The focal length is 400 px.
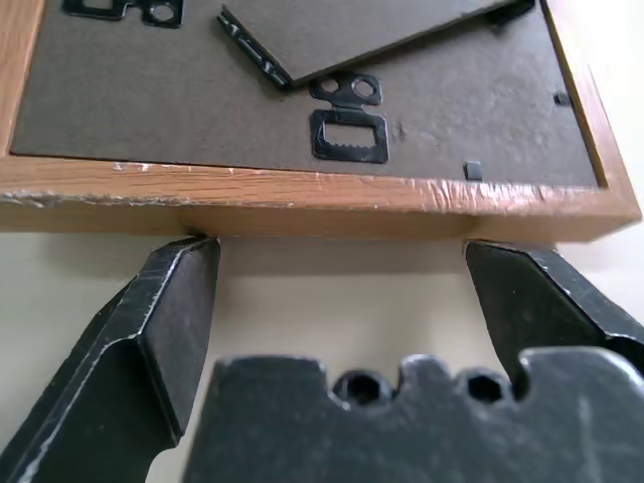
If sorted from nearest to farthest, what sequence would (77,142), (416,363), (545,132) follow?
(416,363)
(77,142)
(545,132)

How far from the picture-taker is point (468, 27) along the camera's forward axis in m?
0.127

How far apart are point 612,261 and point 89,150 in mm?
160

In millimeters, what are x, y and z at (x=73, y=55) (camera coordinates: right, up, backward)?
(-58, 44, -93)

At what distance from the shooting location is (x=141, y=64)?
0.318 ft

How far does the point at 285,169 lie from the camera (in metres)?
0.096

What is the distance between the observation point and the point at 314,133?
0.333 ft

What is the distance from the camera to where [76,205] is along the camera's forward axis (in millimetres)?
81

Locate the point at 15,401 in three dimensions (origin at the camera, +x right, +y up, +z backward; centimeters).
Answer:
(-6.6, -3.5, -8.5)

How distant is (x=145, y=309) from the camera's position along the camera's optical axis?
6.4cm

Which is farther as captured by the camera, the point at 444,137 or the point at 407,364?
the point at 444,137

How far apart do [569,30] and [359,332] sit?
0.415 feet

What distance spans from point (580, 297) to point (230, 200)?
69 millimetres

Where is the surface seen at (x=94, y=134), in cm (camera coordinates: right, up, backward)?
(-4.9, 2.4, -8.7)

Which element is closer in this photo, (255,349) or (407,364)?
(407,364)

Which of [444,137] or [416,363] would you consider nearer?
[416,363]

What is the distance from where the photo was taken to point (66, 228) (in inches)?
3.55

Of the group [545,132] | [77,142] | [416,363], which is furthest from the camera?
[545,132]

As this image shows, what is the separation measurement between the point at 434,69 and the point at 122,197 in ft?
0.308

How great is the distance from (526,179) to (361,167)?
4.8 centimetres

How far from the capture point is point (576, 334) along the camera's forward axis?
0.064 metres

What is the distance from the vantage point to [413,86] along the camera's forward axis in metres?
0.115

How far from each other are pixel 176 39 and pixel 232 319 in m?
0.074
